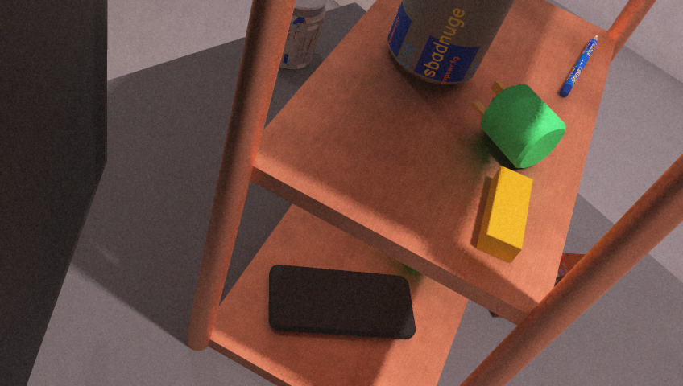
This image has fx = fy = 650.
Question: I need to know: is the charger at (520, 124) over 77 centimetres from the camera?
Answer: No.

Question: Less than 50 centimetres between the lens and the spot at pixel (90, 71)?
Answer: Yes.

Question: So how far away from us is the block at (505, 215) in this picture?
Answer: 42.5 centimetres.

